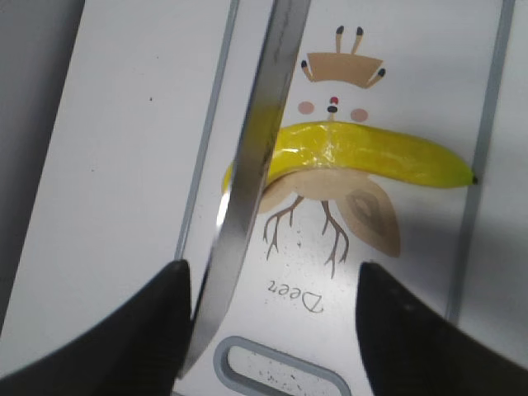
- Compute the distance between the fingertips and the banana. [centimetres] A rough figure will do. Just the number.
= 19
